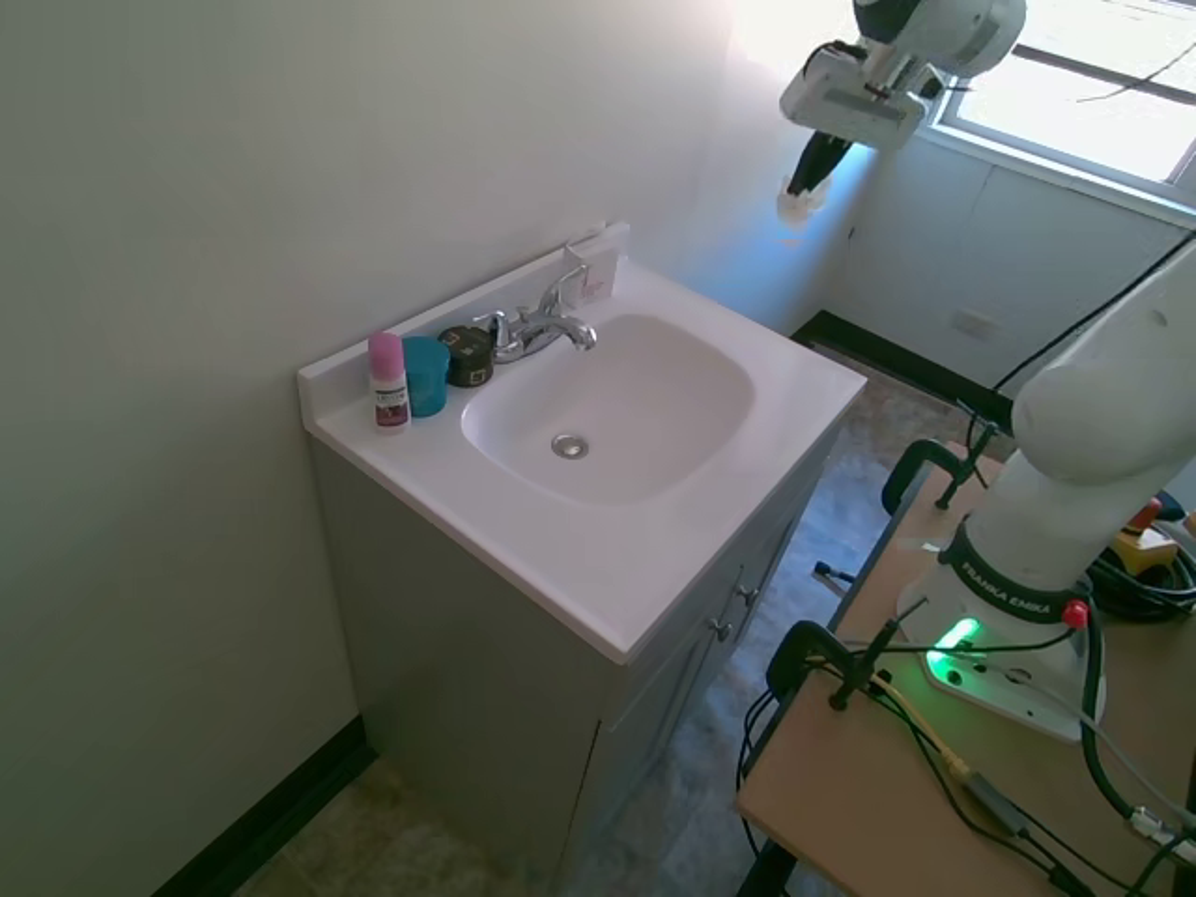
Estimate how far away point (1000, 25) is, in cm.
72.1
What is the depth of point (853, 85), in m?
0.861
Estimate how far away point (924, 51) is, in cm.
74.3
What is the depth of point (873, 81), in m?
0.848
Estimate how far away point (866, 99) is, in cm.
88.7
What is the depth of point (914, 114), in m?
0.923
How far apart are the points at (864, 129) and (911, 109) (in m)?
0.062
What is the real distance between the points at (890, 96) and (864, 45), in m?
0.072
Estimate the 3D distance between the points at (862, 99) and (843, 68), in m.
0.057
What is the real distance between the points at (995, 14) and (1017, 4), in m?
0.029
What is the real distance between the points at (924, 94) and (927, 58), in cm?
14.3
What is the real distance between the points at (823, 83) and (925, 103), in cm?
15.8
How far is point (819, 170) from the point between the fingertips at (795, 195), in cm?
4.7
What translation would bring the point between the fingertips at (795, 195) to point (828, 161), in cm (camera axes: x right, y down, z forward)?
3.2, -2.8, -4.5
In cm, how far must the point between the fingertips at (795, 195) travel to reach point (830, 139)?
9.0
